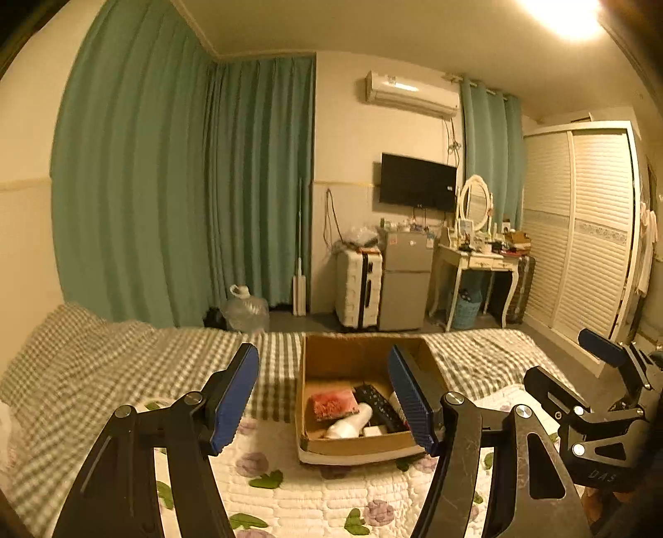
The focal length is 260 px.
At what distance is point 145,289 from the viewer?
1122 millimetres

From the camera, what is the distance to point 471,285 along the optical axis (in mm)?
2140

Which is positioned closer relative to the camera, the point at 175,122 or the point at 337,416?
the point at 337,416

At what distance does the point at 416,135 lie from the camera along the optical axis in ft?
6.17

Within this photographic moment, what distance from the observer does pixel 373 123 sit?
1.85 metres

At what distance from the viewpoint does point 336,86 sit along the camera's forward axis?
5.714 ft

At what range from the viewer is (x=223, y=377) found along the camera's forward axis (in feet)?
0.28

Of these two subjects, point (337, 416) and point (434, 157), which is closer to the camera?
point (337, 416)

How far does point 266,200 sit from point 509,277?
2.30m

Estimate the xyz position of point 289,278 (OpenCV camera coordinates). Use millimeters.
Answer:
(-294, -40, 2272)

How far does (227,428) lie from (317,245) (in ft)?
6.96

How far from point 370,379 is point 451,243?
1843 millimetres

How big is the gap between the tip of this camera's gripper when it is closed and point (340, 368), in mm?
337

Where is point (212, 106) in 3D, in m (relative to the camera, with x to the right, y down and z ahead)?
(-0.943, -1.519, 1.662)

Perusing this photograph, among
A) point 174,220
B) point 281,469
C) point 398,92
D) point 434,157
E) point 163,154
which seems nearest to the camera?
point 281,469

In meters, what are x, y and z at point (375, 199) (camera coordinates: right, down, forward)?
(0.452, -0.702, 2.045)

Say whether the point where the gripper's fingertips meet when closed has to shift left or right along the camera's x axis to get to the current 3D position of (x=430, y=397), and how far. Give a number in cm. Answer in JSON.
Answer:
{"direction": "right", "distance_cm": 3.8}

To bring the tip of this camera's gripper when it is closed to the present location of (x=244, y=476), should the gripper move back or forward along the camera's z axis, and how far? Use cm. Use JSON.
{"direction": "forward", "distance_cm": 13.3}

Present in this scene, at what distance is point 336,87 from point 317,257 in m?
1.55

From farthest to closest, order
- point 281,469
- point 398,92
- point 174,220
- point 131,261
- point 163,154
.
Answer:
1. point 398,92
2. point 174,220
3. point 163,154
4. point 131,261
5. point 281,469

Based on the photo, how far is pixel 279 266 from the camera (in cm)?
224.2

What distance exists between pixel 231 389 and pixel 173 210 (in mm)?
1680

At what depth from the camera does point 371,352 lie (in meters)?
0.43

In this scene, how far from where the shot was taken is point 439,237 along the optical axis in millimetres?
2099

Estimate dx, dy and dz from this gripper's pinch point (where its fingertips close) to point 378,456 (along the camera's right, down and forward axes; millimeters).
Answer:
(76, 199, 149)

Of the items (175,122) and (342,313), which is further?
(342,313)

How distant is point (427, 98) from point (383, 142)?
0.61 m
